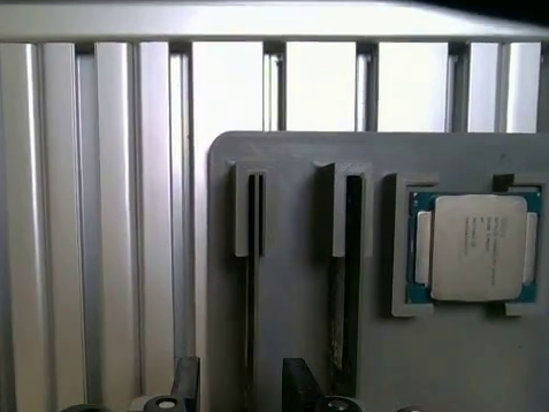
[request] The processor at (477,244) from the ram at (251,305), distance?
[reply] approx. 9.3 centimeters
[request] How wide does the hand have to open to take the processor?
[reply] approx. 5.2 centimeters
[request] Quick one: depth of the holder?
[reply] approx. 18.9 centimeters
